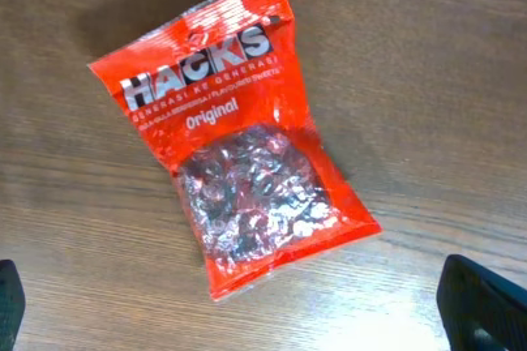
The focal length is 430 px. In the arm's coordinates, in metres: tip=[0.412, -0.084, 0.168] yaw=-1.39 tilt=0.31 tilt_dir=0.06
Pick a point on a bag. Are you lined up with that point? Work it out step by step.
Bag: pixel (235, 185)
Spot straight below the gripper: (221, 155)
Offset right in the image ≈ 0.008 m
Offset up in the image ≈ -0.018 m
Image right, in the arm's axes = (cos(yaw), sin(yaw)) = (cos(-1.39), sin(-1.39)) = (0.180, -0.984)
Image up, in the arm's axes = (-sin(yaw), cos(yaw)) = (0.984, 0.180)
Move = offset right · image right + offset up · image up = 0.008 · (0.180, -0.984) + (-0.018) · (0.984, 0.180) = (-0.016, -0.011) m
New position = tip + move = (0.412, -0.084) + (-0.016, -0.011) = (0.396, -0.095) m
Distance to move = √((-0.016)² + (-0.011)²) = 0.019 m
Lined up (within 0.02 m)? 0.019 < 0.02, so yes
